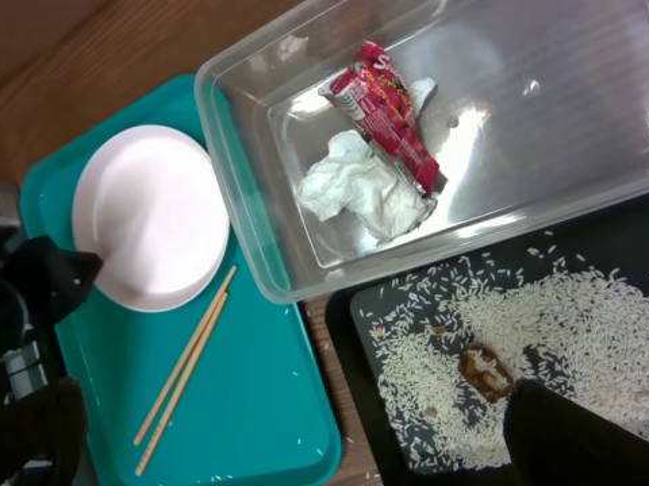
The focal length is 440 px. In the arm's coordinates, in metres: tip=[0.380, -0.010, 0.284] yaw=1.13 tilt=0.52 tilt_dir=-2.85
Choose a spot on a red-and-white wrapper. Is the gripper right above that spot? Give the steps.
Red-and-white wrapper: pixel (368, 93)
Spot straight below the gripper: (420, 267)
Gap right in the image ≈ -0.041 m
Gap up in the image ≈ 0.140 m
Image right, in the arm's axes = (cos(yaw), sin(yaw)) = (cos(1.13), sin(1.13)) = (0.427, 0.904)
Image up, in the arm's axes = (-sin(yaw), cos(yaw)) = (-0.904, 0.427)
Move = gap right × image right + gap up × image up = -0.041 × (0.427, 0.904) + 0.140 × (-0.904, 0.427) = (-0.144, 0.023) m
New position = tip + move = (0.380, -0.010) + (-0.144, 0.023) = (0.236, 0.013) m
Length of the move = √((-0.144)² + 0.023²) = 0.146 m
Lined up (within 0.02 m)? 0.146 ≥ 0.02, so no
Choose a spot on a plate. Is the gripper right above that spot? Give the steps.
Plate: pixel (149, 207)
Spot straight below the gripper: (420, 267)
Gap right in the image ≈ -0.278 m
Gap up in the image ≈ 0.051 m
Image right, in the arm's axes = (cos(yaw), sin(yaw)) = (cos(1.13), sin(1.13)) = (0.427, 0.904)
Image up, in the arm's axes = (-sin(yaw), cos(yaw)) = (-0.904, 0.427)
Move = gap right × image right + gap up × image up = -0.278 × (0.427, 0.904) + 0.051 × (-0.904, 0.427) = (-0.165, -0.230) m
New position = tip + move = (0.380, -0.010) + (-0.165, -0.230) = (0.215, -0.240) m
Length of the move = √((-0.165)² + (-0.230)²) = 0.283 m
Lined up (within 0.02 m)? 0.283 ≥ 0.02, so no
